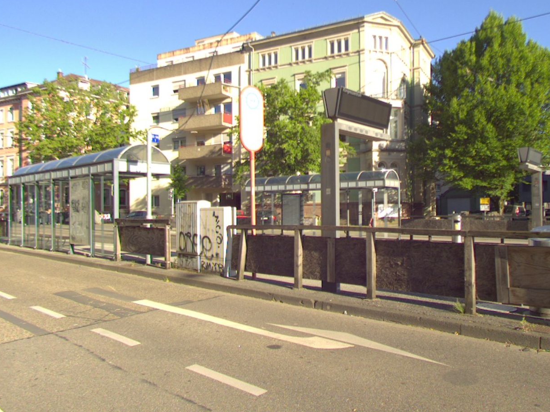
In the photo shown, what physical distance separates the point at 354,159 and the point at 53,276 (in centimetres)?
2826

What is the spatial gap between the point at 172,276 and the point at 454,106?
2575 cm

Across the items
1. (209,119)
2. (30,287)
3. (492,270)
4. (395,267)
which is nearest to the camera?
(492,270)

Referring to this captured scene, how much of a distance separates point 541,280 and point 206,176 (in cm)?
3960

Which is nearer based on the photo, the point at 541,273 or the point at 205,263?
the point at 541,273

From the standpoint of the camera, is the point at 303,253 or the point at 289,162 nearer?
the point at 303,253

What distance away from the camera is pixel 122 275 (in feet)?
33.0

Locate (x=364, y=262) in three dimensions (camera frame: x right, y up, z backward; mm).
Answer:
(1336, -807, -6611)

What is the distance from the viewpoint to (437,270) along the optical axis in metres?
5.75

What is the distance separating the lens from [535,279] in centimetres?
496

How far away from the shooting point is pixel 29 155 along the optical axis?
46818 mm

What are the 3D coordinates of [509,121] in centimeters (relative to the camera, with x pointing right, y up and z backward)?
(1463, 511, -2724)

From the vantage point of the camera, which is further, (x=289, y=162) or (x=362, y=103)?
(x=289, y=162)

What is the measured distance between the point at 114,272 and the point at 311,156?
2081 cm

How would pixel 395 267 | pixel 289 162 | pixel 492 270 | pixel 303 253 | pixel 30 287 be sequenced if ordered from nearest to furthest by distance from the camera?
1. pixel 492 270
2. pixel 395 267
3. pixel 303 253
4. pixel 30 287
5. pixel 289 162

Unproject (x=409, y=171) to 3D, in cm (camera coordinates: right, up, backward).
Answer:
(1205, 294, -3955)

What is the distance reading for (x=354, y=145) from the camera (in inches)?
1403

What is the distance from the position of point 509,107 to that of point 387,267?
84.3 ft

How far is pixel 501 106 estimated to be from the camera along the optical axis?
88.6 ft

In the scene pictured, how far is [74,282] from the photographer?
9.30 m

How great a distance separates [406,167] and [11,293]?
3463 centimetres

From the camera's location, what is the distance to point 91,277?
982 centimetres

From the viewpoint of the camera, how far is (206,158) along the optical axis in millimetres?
41456
